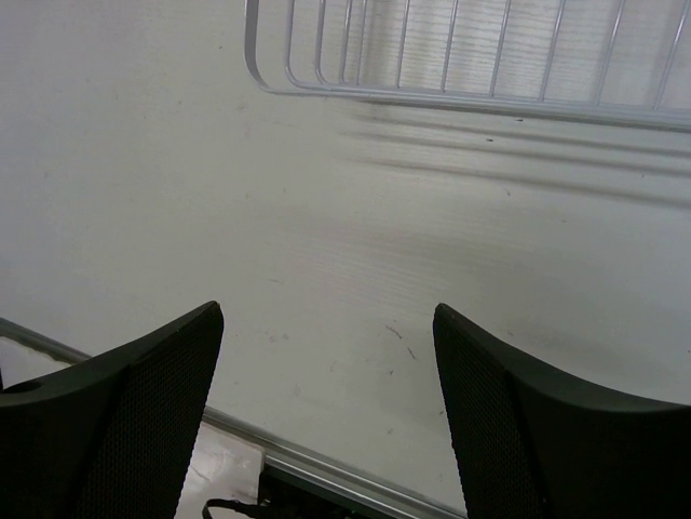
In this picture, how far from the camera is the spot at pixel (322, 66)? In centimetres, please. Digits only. 32.3
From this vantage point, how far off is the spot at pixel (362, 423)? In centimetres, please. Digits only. 37.6
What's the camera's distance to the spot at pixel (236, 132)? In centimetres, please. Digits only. 36.2
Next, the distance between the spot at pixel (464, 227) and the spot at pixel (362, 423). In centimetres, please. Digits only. 19.5
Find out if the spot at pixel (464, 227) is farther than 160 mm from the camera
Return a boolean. True
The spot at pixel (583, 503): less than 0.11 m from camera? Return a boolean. True
